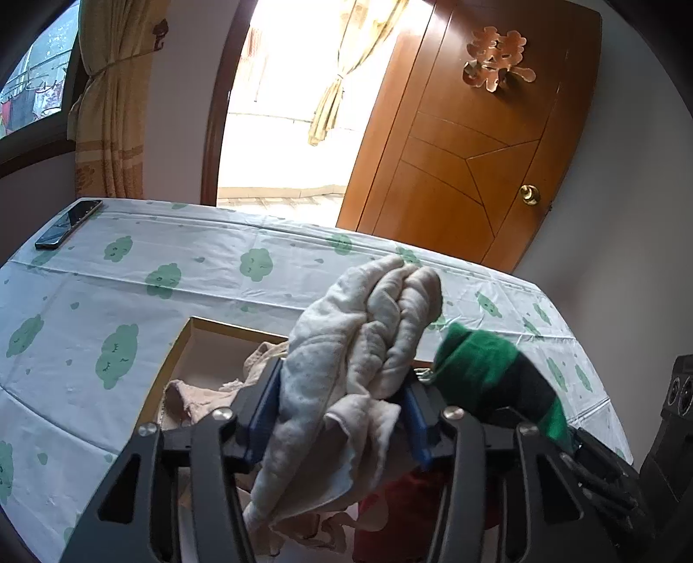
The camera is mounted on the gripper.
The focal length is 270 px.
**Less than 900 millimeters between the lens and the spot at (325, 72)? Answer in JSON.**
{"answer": false}

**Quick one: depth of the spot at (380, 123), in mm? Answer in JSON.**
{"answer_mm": 1097}

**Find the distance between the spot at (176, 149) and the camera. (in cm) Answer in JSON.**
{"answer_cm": 69.3}

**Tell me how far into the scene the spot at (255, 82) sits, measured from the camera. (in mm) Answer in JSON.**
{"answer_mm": 1689}

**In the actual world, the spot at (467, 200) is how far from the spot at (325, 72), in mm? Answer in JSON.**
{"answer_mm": 2180}

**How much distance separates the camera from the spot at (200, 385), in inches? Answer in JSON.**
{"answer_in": 7.1}

